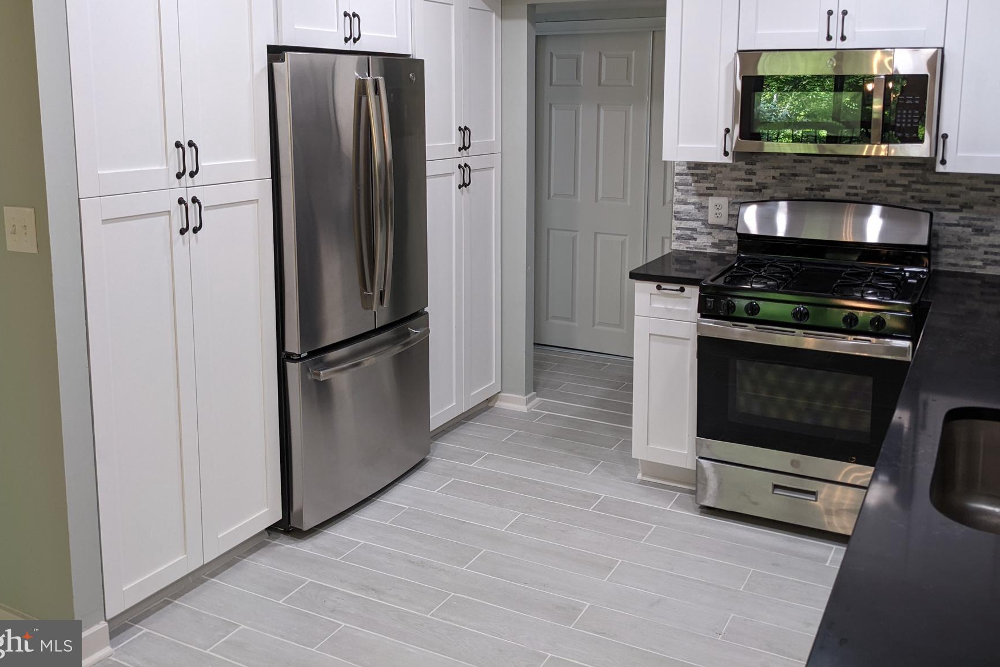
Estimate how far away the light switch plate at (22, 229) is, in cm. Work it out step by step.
Endpoints: (18, 206), (22, 253)
Physical size ≈ 12.7 cm
Size in the image = √((22 - 18)² + (253 - 206)²) = 47 px
Focal length ≈ 910 px
Depth = focal length · physical size / size in the image = 910 · 12.7 / 47 = 245.9 cm
